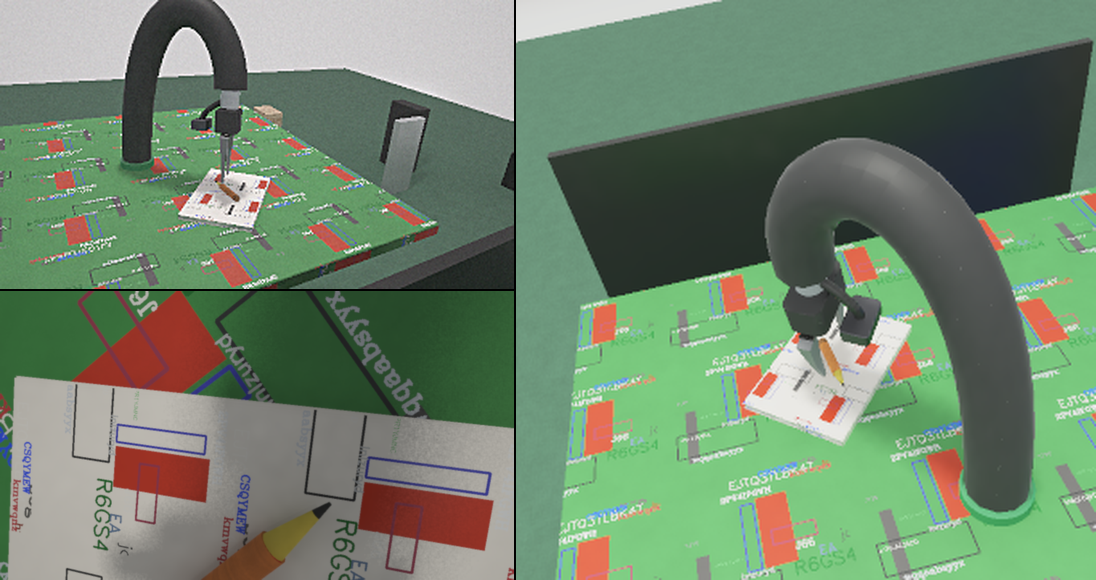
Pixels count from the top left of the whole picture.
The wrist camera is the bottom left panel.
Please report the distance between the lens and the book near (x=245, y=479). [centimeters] 14.6 cm
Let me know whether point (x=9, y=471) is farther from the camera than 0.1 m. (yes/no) yes
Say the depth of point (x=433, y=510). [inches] 5.1 in
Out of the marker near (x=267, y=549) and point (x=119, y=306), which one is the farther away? point (x=119, y=306)
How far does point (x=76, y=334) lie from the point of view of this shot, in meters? 0.171 m
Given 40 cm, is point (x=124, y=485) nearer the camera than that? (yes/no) yes
